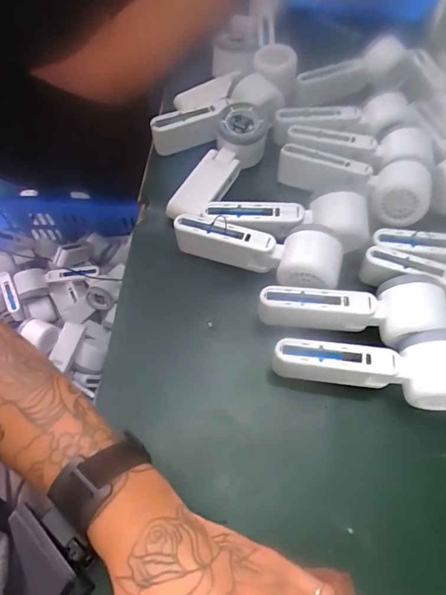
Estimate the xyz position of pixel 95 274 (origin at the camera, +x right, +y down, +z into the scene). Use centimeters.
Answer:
(-24.7, -4.4, 78.3)

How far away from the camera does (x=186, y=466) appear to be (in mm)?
335

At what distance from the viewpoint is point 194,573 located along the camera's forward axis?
22.0 cm

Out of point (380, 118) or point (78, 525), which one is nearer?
point (78, 525)

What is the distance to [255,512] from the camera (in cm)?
32.3

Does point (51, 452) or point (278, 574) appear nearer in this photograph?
point (278, 574)

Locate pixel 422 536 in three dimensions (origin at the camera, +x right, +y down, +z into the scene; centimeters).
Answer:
(15.6, 18.6, 31.5)

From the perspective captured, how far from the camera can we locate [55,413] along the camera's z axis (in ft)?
0.912

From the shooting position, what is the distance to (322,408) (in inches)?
13.96

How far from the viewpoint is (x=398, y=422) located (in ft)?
1.127

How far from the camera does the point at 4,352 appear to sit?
0.302 meters

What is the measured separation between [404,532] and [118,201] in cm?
68.4

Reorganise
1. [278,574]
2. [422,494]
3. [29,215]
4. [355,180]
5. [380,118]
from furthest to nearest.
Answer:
1. [29,215]
2. [380,118]
3. [355,180]
4. [422,494]
5. [278,574]

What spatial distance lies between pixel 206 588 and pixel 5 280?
0.717 metres

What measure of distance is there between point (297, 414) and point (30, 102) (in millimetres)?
574

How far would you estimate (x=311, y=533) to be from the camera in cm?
31.6

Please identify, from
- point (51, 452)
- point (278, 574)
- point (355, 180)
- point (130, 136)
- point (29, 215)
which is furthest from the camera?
point (29, 215)

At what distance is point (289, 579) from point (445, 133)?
0.470 metres

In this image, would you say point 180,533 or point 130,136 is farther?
point 130,136

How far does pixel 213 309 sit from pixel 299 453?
152 mm

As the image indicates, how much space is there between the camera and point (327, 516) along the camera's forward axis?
1.049 ft

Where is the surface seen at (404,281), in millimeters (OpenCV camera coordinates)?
(162, -14, 359)

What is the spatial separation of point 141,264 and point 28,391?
17.4 cm
